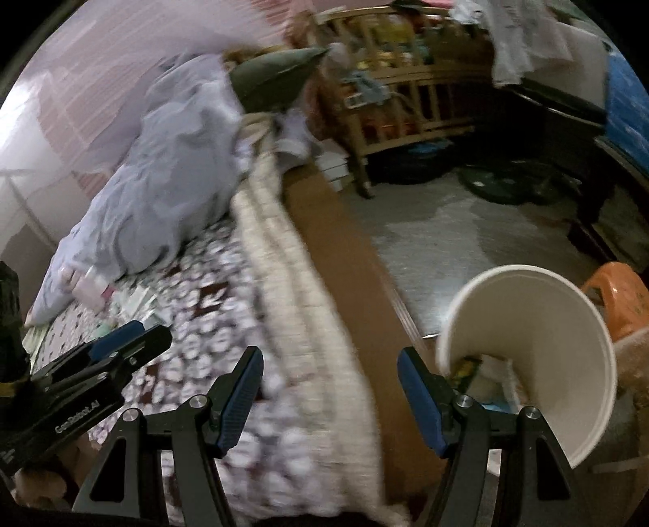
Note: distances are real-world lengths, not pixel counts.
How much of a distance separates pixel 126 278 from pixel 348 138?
93.2 centimetres

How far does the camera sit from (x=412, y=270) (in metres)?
0.756

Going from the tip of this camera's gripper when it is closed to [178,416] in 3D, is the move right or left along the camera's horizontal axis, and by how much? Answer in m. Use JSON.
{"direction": "left", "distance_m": 0.049}

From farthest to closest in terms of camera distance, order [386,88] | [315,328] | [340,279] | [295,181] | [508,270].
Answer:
[386,88]
[295,181]
[508,270]
[340,279]
[315,328]

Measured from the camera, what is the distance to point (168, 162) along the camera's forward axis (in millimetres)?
279

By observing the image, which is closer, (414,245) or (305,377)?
(305,377)

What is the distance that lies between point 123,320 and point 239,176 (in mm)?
303

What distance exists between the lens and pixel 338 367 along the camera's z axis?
0.155 m

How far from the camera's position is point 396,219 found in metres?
0.906

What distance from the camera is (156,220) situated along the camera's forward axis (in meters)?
0.344

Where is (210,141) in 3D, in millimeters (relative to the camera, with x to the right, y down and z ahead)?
(-159, -200, 273)

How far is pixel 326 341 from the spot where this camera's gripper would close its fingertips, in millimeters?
39

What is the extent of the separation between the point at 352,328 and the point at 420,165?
3.241ft

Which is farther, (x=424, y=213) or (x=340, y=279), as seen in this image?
(x=424, y=213)

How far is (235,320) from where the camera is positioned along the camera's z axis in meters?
0.243

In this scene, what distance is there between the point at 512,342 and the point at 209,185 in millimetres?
537

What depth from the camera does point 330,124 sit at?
1.114m

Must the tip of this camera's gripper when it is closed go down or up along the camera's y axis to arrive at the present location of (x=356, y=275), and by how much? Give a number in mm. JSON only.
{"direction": "up", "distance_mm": 48}

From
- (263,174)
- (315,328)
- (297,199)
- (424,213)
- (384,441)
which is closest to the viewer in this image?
(384,441)

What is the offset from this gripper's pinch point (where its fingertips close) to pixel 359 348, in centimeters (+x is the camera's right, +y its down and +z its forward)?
(2.4, 0.9, 5.5)

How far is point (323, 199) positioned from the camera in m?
0.326

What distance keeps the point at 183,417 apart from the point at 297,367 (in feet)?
0.335

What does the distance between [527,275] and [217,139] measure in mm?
445

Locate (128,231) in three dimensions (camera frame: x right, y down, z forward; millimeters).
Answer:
(-365, -104, 347)

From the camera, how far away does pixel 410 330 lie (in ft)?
0.595

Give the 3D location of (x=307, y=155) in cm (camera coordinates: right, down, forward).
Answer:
(-3.3, -22.9, 39.1)

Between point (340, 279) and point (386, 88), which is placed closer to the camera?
point (340, 279)
